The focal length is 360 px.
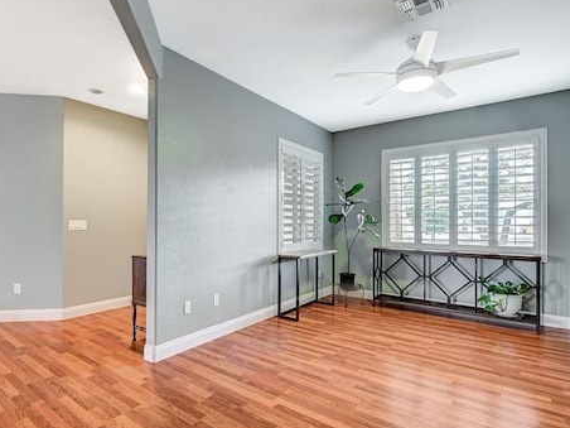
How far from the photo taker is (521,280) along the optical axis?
181 inches

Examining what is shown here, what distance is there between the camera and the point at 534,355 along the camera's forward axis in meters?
3.48

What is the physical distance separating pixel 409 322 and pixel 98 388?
3.42 m

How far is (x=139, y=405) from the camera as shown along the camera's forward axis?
7.68 ft

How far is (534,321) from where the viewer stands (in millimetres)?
4266

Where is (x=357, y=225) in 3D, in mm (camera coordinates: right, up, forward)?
(1106, -183, 5756)

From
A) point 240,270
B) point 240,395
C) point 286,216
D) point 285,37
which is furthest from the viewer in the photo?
point 286,216

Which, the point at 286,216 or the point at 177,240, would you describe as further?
the point at 286,216

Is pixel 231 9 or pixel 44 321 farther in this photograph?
pixel 44 321

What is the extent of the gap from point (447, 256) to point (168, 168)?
370cm

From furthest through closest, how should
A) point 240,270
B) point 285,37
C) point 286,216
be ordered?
point 286,216 → point 240,270 → point 285,37

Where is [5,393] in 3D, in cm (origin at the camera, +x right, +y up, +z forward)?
(-199, -128, 241)

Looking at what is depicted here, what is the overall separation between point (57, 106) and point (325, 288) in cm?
452

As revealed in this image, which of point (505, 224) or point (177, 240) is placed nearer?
point (177, 240)

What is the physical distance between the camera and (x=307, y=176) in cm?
537

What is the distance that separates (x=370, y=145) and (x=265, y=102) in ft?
6.49

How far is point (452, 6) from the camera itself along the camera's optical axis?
2.69 metres

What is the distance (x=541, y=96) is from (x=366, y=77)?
224 cm

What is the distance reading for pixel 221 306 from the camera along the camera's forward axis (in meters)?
3.75

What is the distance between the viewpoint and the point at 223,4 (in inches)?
101

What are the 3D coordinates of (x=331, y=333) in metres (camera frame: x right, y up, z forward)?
(0.48, -1.29, 3.93)

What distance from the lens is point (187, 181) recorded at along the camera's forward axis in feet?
11.1

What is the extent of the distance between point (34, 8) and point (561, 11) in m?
3.78
